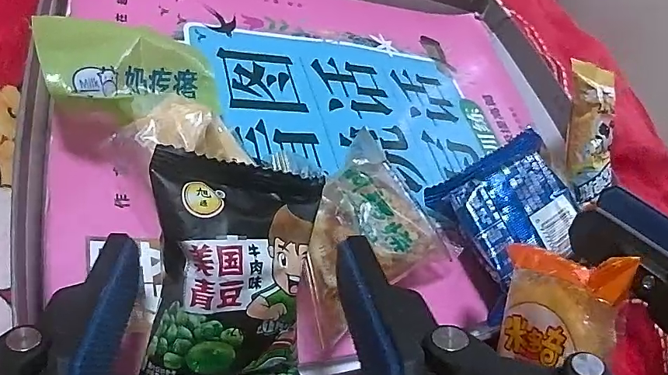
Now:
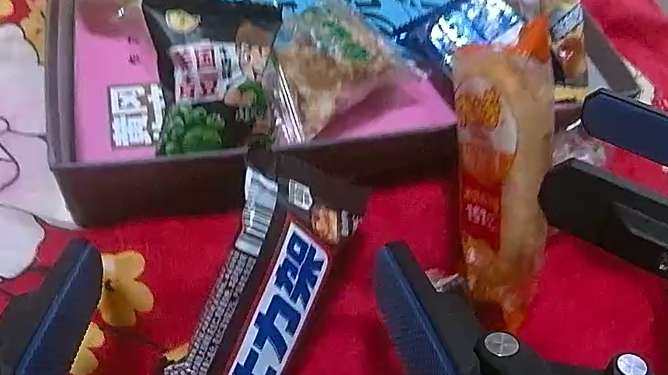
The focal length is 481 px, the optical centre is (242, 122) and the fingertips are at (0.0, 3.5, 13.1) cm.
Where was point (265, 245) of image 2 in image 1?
out of view
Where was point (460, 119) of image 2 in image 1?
[506, 338]
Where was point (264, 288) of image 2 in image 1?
out of view
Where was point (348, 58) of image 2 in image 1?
[390, 247]
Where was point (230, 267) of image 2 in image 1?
out of view
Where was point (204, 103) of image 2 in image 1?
[221, 314]
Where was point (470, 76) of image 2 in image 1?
[533, 301]
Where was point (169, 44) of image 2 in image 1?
[184, 233]
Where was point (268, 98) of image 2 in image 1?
[296, 303]
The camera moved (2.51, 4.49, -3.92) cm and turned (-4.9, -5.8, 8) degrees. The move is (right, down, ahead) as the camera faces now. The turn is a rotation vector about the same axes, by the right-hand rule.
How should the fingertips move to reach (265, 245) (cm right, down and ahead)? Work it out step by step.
Match in image 1: out of view, so can't triangulate
Depth by eye ~ 12.9 cm
Right of the camera = (x - centre x) * depth / focal length = (265 - 242) * 12.9 / 481 = 0.6 cm
Down from the camera = (y - centre y) * depth / focal length = (245 - 122) * 12.9 / 481 = 3.3 cm
Offset = (right, down, depth) - fingertips = (0.6, 3.3, 12.9) - (0.0, 3.5, 13.1) = (0.6, -0.2, -0.2) cm
Between the fingers? yes
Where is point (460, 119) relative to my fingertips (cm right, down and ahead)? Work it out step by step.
Match in image 1: (506, 338)
Lens distortion: too large to triangulate
Depth by eye ~ 15.5 cm
Right of the camera ~ 7.6 cm
Down from the camera ~ -0.1 cm
Offset = (right, down, depth) - fingertips = (7.6, -0.1, 15.5) - (0.0, 3.5, 13.1) = (7.6, -3.6, 2.4) cm
Between the fingers? no
